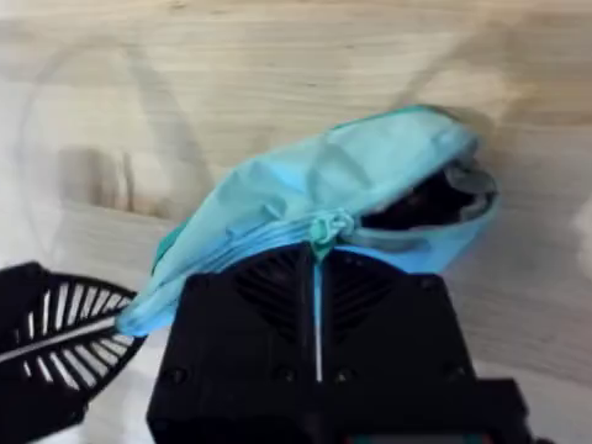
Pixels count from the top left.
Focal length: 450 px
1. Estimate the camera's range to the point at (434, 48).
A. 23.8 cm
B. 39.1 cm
A.
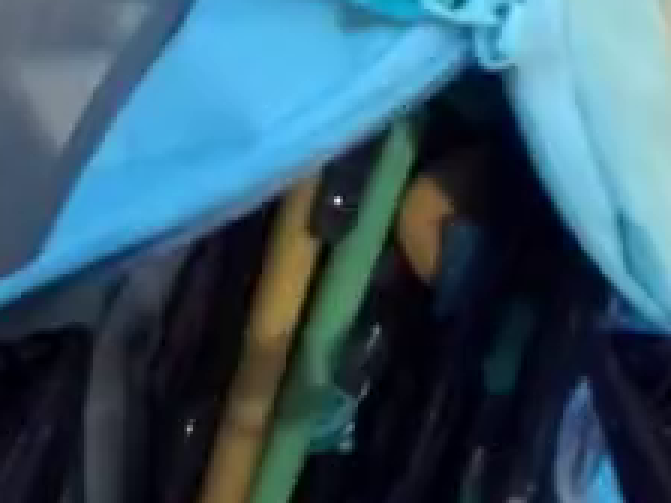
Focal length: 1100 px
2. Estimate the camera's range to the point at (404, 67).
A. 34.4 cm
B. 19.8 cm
B.
